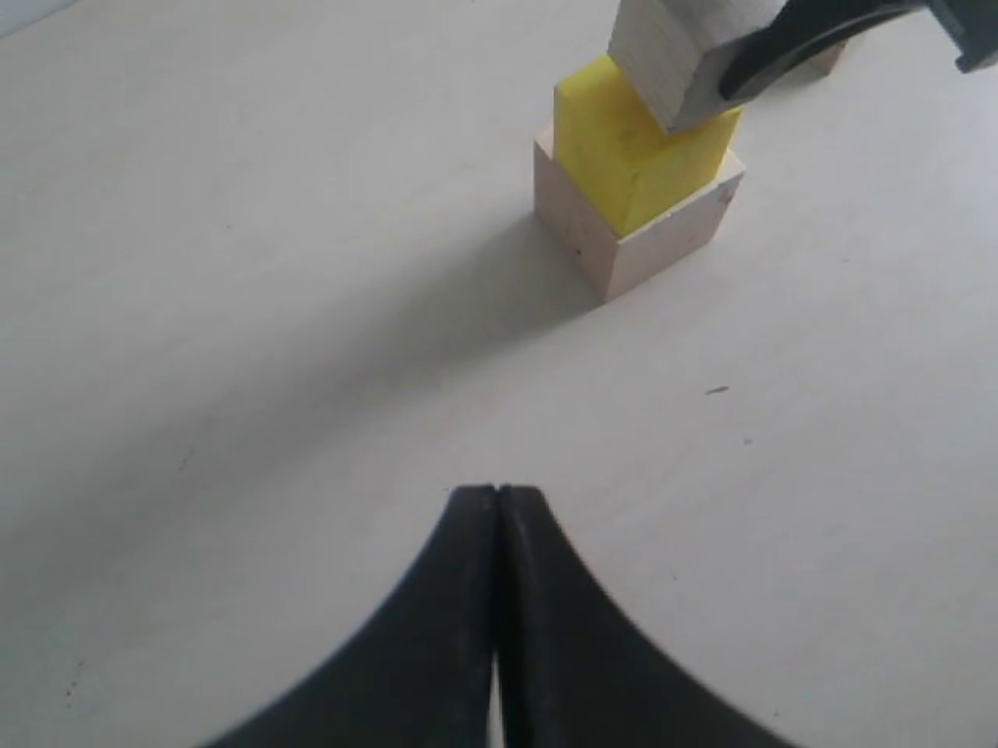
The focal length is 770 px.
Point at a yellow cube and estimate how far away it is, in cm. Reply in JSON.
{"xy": [635, 170], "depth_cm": 33.4}
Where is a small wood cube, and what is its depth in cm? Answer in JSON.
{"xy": [615, 264], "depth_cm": 41.1}
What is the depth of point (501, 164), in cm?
49.5
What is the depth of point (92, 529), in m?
0.427
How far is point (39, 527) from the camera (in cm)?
42.9
